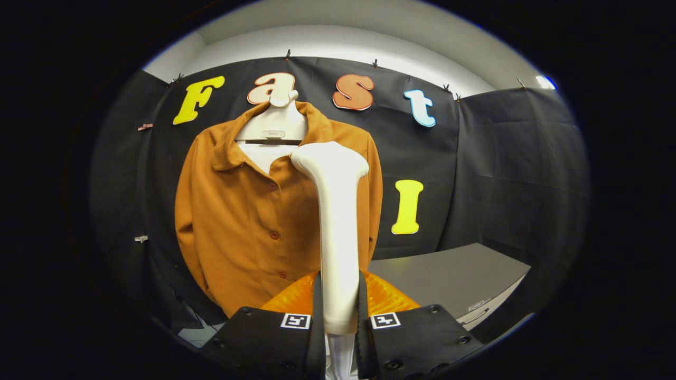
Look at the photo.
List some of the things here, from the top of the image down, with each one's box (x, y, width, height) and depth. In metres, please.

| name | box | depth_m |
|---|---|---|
| yellow letter | [247, 72, 48, 32] | 0.609 |
| white garment hanger | [234, 90, 74, 55] | 0.295 |
| orange-brown button shirt | [175, 102, 207, 215] | 0.278 |
| yellow letter | [392, 180, 32, 54] | 0.796 |

